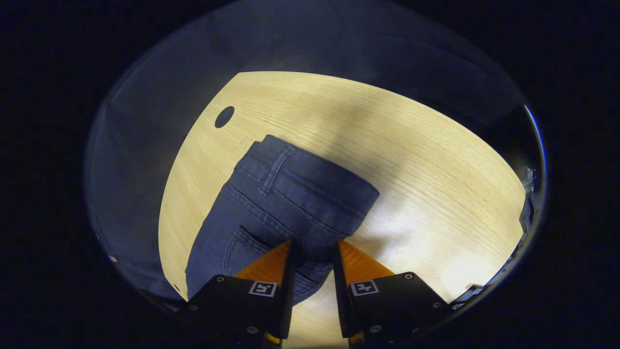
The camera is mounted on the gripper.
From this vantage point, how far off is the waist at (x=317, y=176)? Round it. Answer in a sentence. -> The photo places the waist at (x=317, y=176) at a depth of 16 centimeters.
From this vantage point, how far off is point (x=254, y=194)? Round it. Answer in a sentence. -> The photo places point (x=254, y=194) at a depth of 17 centimeters.
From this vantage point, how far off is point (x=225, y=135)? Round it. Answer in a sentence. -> The photo places point (x=225, y=135) at a depth of 23 centimeters.
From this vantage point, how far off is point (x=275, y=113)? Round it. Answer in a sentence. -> The photo places point (x=275, y=113) at a depth of 20 centimeters.
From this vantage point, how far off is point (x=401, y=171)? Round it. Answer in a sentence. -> The photo places point (x=401, y=171) at a depth of 14 centimeters.
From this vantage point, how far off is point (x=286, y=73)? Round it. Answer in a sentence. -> The photo places point (x=286, y=73) at a depth of 22 centimeters.
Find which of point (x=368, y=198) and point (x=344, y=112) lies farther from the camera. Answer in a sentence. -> Between point (x=368, y=198) and point (x=344, y=112), the object deeper in the scene is point (x=344, y=112).
